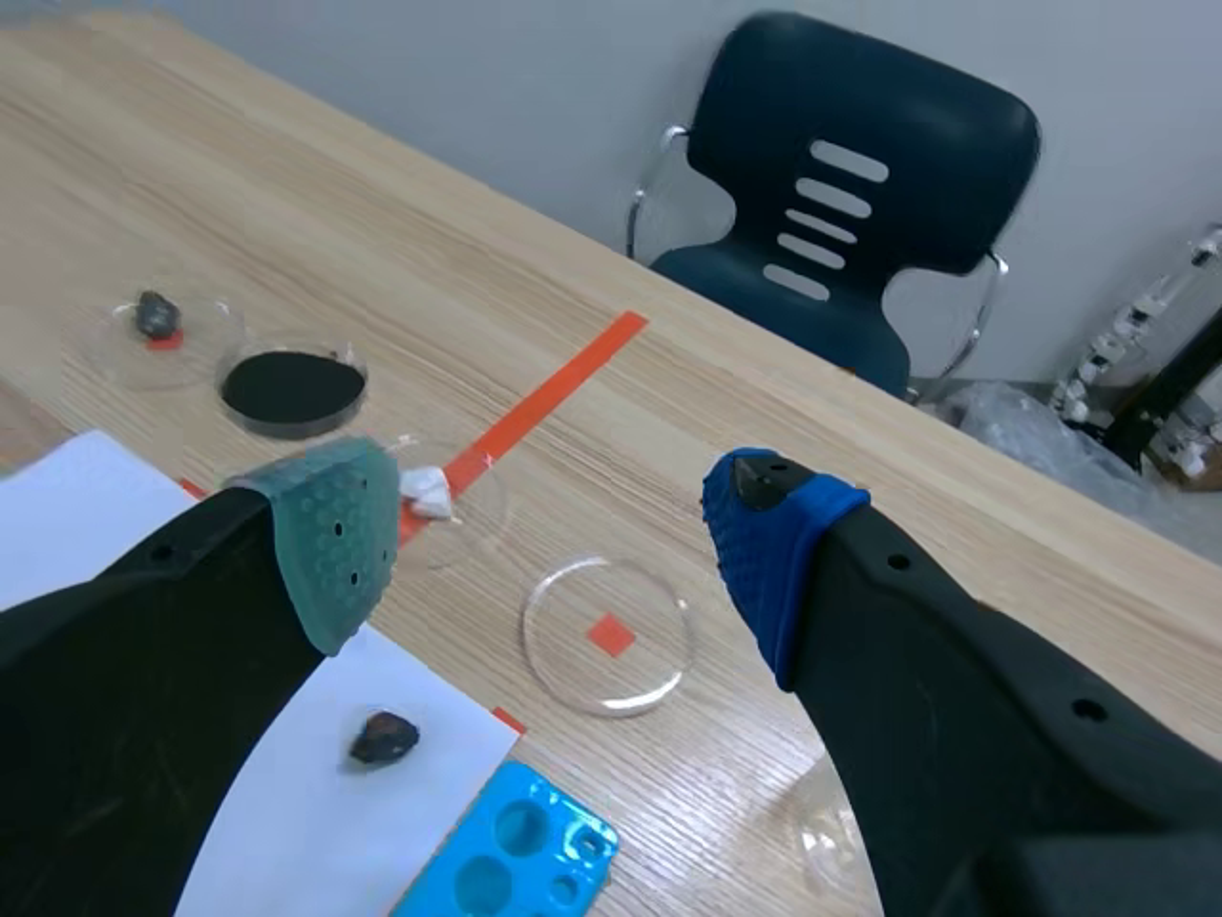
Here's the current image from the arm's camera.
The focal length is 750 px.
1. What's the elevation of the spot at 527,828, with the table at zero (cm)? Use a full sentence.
Measured up from the table, the spot at 527,828 is at 7.3 centimetres.
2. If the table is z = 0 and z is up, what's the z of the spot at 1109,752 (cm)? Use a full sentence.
The spot at 1109,752 is 30.2 centimetres above the table.
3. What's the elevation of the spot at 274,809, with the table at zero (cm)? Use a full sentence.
The spot at 274,809 is 0.0 centimetres above the table.
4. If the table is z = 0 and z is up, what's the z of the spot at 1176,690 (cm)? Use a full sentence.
The spot at 1176,690 is 0.0 centimetres above the table.
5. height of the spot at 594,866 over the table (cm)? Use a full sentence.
The spot at 594,866 is 7.3 centimetres above the table.
